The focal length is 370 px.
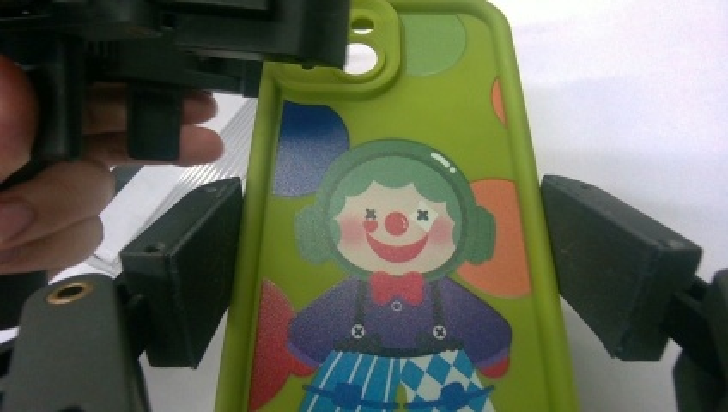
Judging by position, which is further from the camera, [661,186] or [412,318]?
[661,186]

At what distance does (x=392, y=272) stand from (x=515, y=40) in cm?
20.3

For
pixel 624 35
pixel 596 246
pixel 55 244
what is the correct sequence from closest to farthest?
pixel 596 246 → pixel 55 244 → pixel 624 35

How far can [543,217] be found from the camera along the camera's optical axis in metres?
0.083

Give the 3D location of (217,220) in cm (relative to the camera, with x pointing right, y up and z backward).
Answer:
(-2.8, -0.3, -7.2)

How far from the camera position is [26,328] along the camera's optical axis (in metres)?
0.051

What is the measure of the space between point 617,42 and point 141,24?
0.673 feet

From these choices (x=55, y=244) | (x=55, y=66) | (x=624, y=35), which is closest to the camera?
(x=55, y=66)

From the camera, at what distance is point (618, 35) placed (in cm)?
18.4

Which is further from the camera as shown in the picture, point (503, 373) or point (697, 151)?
point (697, 151)

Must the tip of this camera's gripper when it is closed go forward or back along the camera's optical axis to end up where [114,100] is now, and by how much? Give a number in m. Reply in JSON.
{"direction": "forward", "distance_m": 0.023}

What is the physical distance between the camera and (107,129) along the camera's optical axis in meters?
0.137

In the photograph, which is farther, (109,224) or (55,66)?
(109,224)

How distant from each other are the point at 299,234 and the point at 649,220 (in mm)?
67

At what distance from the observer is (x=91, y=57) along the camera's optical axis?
0.409ft

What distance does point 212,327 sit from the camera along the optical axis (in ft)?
0.237

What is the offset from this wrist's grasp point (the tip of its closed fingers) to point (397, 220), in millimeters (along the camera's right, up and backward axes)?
(-1, 3, 30)

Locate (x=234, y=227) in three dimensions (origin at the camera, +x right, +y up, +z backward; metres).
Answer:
(-0.028, -0.005, -0.080)

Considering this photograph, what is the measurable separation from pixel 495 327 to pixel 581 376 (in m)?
0.057

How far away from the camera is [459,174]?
0.087 meters

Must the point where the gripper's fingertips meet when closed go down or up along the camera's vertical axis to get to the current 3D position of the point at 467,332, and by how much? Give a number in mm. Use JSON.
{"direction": "down", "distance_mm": 19}

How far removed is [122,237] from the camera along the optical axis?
324 millimetres

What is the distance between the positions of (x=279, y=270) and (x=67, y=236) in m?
0.089

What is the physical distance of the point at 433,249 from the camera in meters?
0.080

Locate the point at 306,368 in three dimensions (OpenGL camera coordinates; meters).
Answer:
(-0.011, -0.032, -0.072)

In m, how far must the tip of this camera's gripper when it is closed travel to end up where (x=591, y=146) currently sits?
0.100
